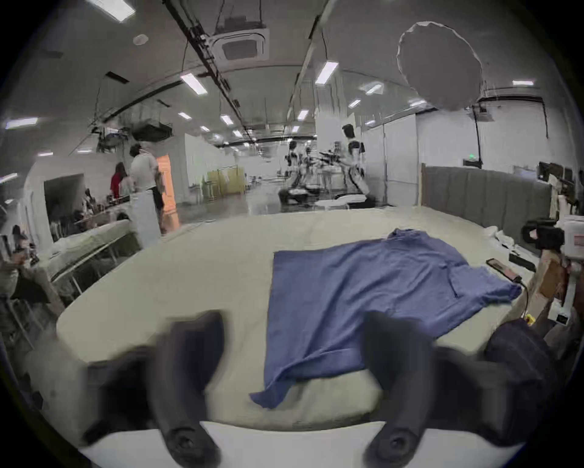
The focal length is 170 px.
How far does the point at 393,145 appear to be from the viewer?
2731 mm

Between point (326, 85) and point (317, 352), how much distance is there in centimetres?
725.2

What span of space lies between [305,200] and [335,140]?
10.252 feet

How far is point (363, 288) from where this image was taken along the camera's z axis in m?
0.35

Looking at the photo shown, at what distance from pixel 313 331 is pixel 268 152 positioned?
26.405ft

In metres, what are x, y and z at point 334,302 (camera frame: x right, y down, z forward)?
(0.087, 0.139, 0.333)

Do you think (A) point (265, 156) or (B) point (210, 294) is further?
(A) point (265, 156)

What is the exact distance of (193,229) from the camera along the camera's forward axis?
99.5cm

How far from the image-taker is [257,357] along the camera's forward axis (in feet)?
0.72

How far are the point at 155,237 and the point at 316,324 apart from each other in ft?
9.60

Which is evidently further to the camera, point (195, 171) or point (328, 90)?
point (195, 171)

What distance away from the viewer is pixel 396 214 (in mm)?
1013

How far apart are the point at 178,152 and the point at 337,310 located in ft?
25.31

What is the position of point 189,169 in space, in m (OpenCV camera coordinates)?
(-4.140, -2.621, 5.903)

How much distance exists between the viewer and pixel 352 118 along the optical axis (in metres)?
3.17

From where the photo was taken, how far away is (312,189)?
16.152ft

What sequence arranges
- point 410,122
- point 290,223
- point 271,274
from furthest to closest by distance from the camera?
point 410,122
point 290,223
point 271,274

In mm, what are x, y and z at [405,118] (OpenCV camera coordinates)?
(1993, -2041, 2151)

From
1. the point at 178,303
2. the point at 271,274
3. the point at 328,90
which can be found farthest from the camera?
the point at 328,90

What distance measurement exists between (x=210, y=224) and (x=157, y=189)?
86.08 inches

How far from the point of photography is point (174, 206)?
6176mm

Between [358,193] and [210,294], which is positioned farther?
[358,193]

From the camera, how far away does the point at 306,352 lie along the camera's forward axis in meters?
0.23
